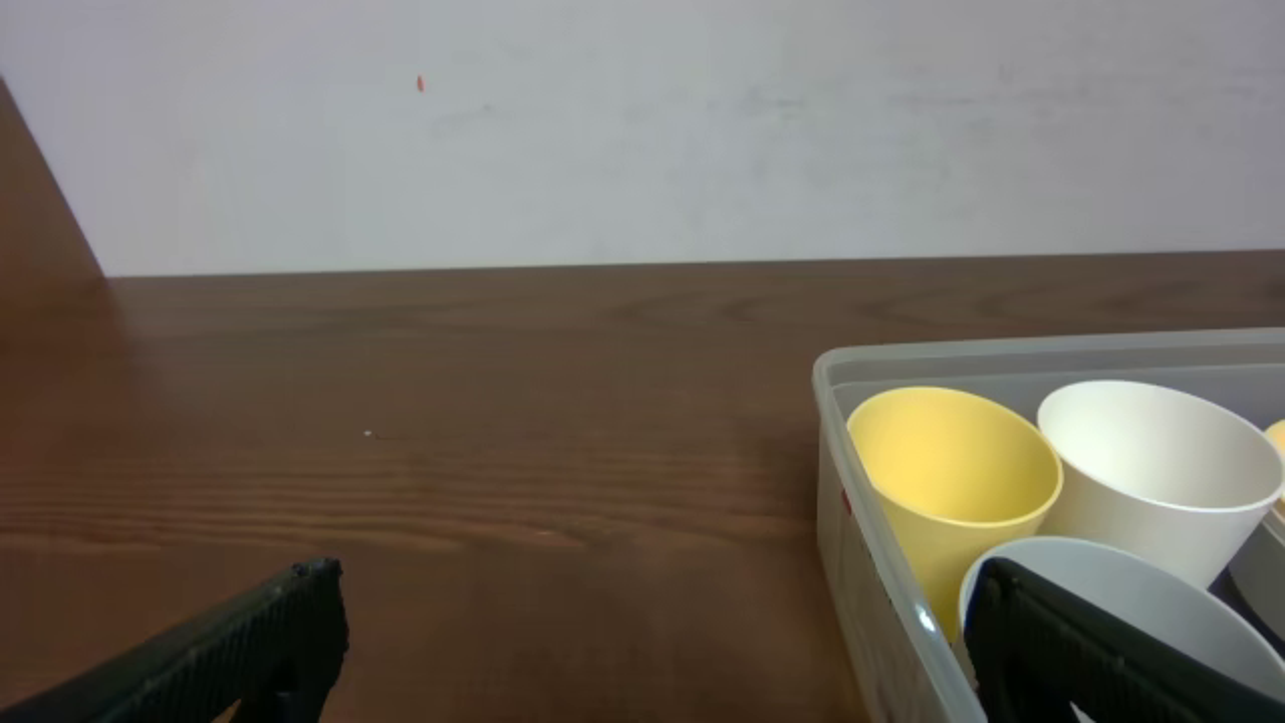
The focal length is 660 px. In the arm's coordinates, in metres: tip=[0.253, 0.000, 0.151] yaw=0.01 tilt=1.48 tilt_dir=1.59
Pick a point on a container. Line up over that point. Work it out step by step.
Container: pixel (1219, 364)
Where the gripper would land: below the image
Gap right in the image ≈ 0.248 m
Gap up in the image ≈ 0.179 m
Image right, in the arm's axes = (cos(yaw), sin(yaw)) = (cos(0.01), sin(0.01)) = (1.000, 0.010)
Image up, in the arm's axes = (-sin(yaw), cos(yaw)) = (-0.010, 1.000)
Move = gap right · image right + gap up · image up = 0.248 · (1.000, 0.010) + 0.179 · (-0.010, 1.000) = (0.246, 0.181) m
New position = tip + move = (0.253, 0.000) + (0.246, 0.181) = (0.499, 0.181) m
Distance to move = √(0.246² + 0.181²) = 0.305 m
Lined up before the move (within 0.02 m)? 0.305 ≥ 0.02, so no
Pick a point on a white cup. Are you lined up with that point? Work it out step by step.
White cup: pixel (1175, 470)
Where the gripper would land: below the image
Gap right in the image ≈ 0.201 m
Gap up in the image ≈ 0.129 m
Image right, in the arm's axes = (cos(yaw), sin(yaw)) = (cos(0.01), sin(0.01)) = (1.000, 0.010)
Image up, in the arm's axes = (-sin(yaw), cos(yaw)) = (-0.010, 1.000)
Move = gap right · image right + gap up · image up = 0.201 · (1.000, 0.010) + 0.129 · (-0.010, 1.000) = (0.200, 0.131) m
New position = tip + move = (0.253, 0.000) + (0.200, 0.131) = (0.453, 0.131) m
Distance to move = √(0.200² + 0.131²) = 0.239 m
Lined up (within 0.02 m)? 0.239 ≥ 0.02, so no
